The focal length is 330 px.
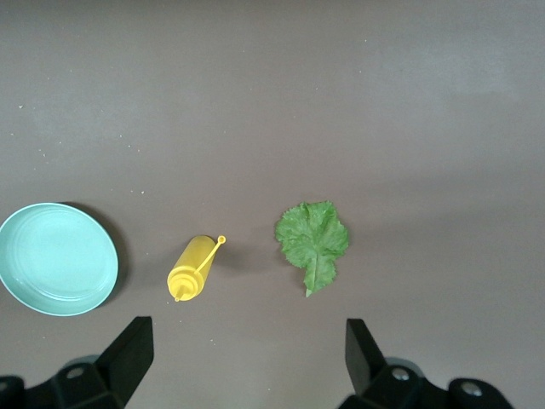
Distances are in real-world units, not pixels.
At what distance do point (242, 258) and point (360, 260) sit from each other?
0.684ft

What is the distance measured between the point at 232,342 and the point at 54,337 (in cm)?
32.5

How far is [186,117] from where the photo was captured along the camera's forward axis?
1.712ft

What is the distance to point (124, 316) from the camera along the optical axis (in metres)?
0.592

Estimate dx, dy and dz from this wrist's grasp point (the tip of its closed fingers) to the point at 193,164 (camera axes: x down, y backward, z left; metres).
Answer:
(-0.127, -0.374, 0.121)

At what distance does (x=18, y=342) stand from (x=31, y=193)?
283 mm

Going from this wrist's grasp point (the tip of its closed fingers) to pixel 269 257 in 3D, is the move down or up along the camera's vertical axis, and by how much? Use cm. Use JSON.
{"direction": "down", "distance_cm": 3.1}

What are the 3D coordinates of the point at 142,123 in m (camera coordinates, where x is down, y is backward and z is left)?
(-0.130, -0.522, 0.210)

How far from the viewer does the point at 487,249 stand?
0.585 metres

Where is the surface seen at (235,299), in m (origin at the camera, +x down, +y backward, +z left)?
(0.168, -0.591, 0.070)

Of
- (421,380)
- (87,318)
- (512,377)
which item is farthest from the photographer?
(512,377)

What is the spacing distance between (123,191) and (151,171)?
0.188 feet

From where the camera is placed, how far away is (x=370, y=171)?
54.9 centimetres

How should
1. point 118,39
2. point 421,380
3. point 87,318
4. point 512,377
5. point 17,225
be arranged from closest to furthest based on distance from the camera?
point 421,380, point 118,39, point 17,225, point 87,318, point 512,377

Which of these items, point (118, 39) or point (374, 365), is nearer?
point (374, 365)

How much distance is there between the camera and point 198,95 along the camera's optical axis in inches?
20.29

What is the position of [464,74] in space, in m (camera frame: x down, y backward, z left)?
(-0.210, -0.521, -0.303)

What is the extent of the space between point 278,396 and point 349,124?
52.6cm

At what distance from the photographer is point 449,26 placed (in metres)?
0.506

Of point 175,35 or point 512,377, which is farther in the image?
point 512,377

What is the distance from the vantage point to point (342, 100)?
1.718 ft

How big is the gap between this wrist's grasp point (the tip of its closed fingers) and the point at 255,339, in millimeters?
484

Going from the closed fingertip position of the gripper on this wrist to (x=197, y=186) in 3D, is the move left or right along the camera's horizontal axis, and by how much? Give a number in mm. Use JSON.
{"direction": "left", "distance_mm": 116}

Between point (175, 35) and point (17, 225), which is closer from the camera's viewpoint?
point (175, 35)

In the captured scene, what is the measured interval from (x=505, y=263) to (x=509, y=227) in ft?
0.226

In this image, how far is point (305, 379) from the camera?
63.1cm

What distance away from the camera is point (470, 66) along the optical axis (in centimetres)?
51.9
